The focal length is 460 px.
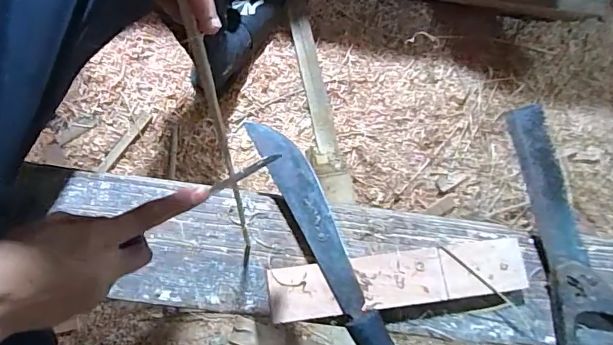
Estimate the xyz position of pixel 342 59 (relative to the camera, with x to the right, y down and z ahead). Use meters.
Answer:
(0.070, -0.227, 0.940)

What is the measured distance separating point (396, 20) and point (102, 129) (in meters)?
0.657

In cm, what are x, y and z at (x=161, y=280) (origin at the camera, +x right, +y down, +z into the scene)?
(-15.3, 11.4, 46.2)

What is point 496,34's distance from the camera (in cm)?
109.5

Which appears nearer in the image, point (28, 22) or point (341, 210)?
point (28, 22)

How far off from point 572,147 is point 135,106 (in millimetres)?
946

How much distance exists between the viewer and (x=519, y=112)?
542mm

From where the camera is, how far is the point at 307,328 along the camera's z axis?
986 millimetres

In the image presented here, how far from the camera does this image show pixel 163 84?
0.898 metres

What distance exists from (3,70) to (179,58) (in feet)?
1.785

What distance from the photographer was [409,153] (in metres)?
0.960

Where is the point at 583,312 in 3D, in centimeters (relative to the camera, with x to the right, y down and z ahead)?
(29.5, 15.2, 52.4)

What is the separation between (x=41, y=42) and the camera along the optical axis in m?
0.373

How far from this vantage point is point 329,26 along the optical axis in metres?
0.942

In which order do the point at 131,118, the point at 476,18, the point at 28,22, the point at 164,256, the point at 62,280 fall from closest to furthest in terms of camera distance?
the point at 62,280 < the point at 28,22 < the point at 164,256 < the point at 131,118 < the point at 476,18

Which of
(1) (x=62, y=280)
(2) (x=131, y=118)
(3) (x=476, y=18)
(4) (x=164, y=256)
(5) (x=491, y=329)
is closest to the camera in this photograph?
(1) (x=62, y=280)

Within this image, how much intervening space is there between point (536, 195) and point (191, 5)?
0.448 m

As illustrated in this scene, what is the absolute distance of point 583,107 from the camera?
3.664 ft

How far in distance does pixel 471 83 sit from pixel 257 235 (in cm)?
69.9

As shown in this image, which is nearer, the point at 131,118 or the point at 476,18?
the point at 131,118

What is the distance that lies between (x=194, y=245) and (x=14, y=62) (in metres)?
0.243

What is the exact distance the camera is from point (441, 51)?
0.989 meters
